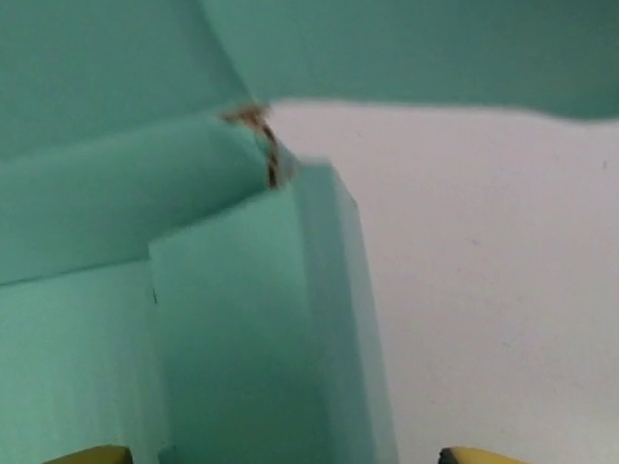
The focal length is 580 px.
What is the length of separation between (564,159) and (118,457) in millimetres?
140

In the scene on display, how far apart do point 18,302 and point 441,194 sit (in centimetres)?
13.6

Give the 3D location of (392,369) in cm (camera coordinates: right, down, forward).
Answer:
(2.3, 3.8, 15.9)

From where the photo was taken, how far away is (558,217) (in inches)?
6.41

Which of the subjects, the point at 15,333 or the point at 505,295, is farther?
the point at 15,333

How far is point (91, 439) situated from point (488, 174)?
14.3 cm

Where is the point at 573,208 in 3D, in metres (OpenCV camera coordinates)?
(0.072, -0.006, 0.163)

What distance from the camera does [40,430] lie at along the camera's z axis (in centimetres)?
17.6

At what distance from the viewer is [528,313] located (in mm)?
158

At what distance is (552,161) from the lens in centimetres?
16.6

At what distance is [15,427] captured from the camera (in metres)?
0.177

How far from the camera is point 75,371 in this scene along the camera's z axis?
17.8cm

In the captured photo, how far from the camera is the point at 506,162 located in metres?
0.168

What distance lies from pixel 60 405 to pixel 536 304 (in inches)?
5.71

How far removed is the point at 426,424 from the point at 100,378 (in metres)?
0.099

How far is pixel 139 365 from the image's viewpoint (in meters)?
0.176

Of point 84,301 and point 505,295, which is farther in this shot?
point 84,301

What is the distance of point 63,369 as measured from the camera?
178 millimetres

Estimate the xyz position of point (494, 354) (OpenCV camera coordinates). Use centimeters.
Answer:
(5.0, 3.3, 15.7)
